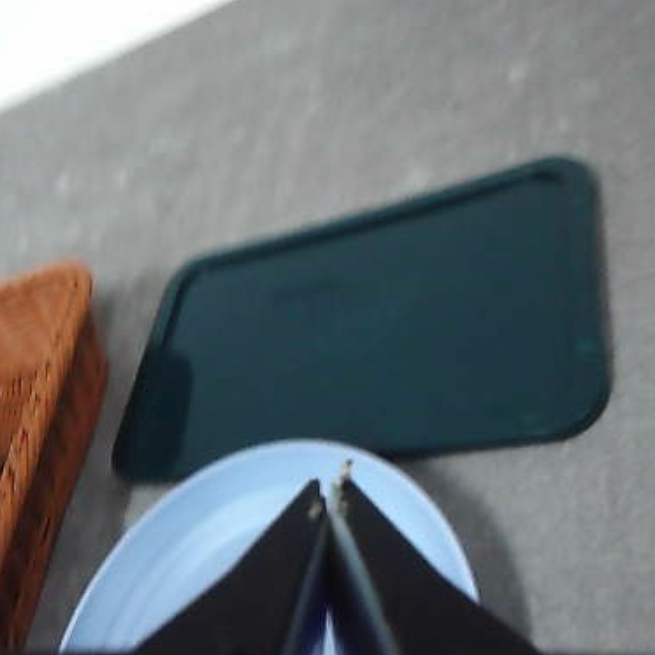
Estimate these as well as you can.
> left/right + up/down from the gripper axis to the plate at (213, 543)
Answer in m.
The gripper should go 0.06 meters left and 0.15 meters down.
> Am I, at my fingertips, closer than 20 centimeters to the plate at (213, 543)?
no
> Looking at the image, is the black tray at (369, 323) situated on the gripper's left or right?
Right, that's it.
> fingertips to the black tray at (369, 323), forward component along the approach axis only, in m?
0.28 meters.
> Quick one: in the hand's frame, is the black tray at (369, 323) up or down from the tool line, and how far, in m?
The gripper should go 0.06 meters down.
